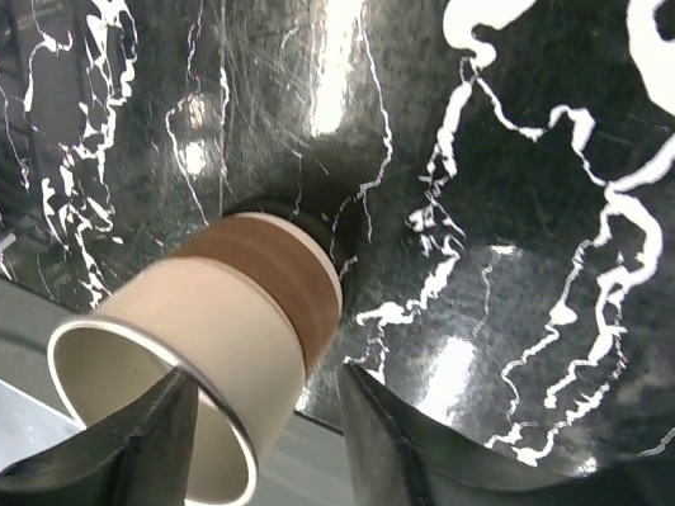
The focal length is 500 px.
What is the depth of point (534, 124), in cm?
13.1
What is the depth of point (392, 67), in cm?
14.0
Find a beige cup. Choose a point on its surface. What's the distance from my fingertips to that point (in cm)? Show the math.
Where the fingertips would meet: pixel (268, 374), depth ≈ 14.9 cm
Beige cup: pixel (241, 310), depth ≈ 14.6 cm
Ahead = object depth - fingertip depth = 14.6 - 14.9 = -0.3 cm
Right of the fingertips ≈ -0.8 cm
Down from the fingertips ≈ -1.9 cm
Total distance = √(ahead² + right² + down²) = √((-0.3)² + (-0.8)² + (-1.9)²) = 2.1 cm
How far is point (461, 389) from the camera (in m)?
0.193
